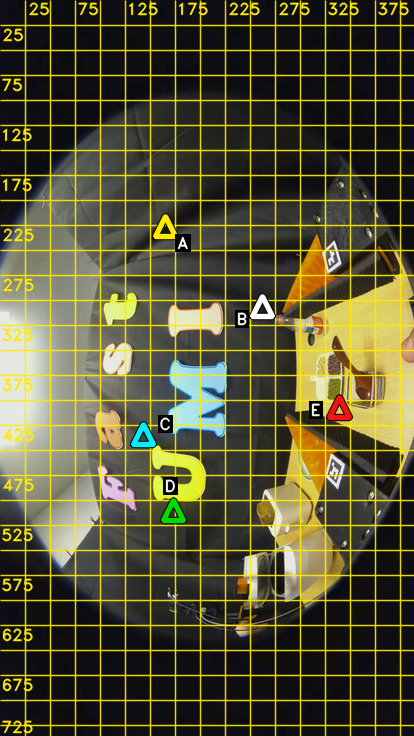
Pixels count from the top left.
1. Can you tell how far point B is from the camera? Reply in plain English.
Maybe 85.8 centimetres.
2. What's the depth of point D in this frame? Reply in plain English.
It's roughly 77.2 centimetres from the lens.
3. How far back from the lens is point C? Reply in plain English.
Close to 86.7 centimetres.
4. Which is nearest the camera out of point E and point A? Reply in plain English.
The nearer one is point E.
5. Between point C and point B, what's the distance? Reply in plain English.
95.7 centimetres
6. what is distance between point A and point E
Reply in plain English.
roughly 104.3 centimetres
